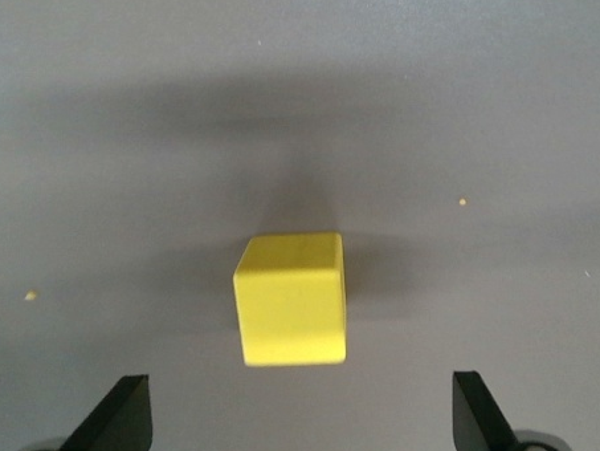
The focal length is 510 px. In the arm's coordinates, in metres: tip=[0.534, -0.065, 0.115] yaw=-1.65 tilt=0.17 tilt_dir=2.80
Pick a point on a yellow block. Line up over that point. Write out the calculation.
Yellow block: pixel (292, 299)
Spot straight below the gripper: (317, 282)
Error right in the picture ~ -0.011 m
Error up in the picture ~ -0.008 m
Picture right, in the arm's axes = (cos(yaw), sin(yaw)) = (cos(-1.65), sin(-1.65)) = (-0.079, -0.997)
Picture up, in the arm's axes = (-sin(yaw), cos(yaw)) = (0.997, -0.079)
Move = error right * picture right + error up * picture up = -0.011 * (-0.079, -0.997) + (-0.008) * (0.997, -0.079) = (-0.007, 0.012) m
New position = tip + move = (0.534, -0.065) + (-0.007, 0.012) = (0.527, -0.053) m
Distance to move = sqrt((-0.007)**2 + 0.012**2) = 0.014 m
Already lined up (within 0.02 m)? 0.014 < 0.02, so yes
